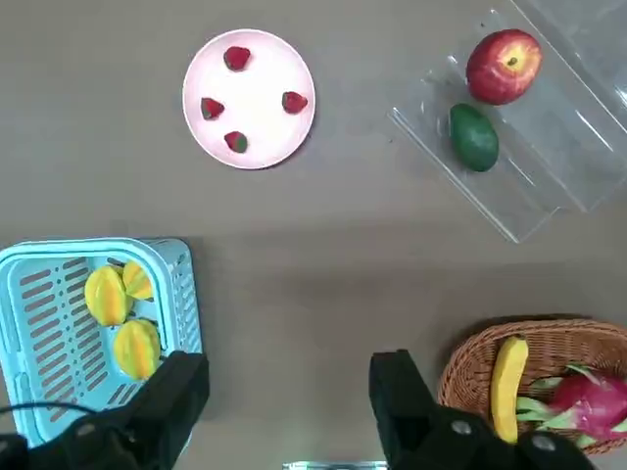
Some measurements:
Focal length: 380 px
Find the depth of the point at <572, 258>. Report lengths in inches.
24.3
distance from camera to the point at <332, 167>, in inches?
23.6
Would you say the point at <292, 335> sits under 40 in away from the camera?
yes
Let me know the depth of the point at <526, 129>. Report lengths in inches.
22.7
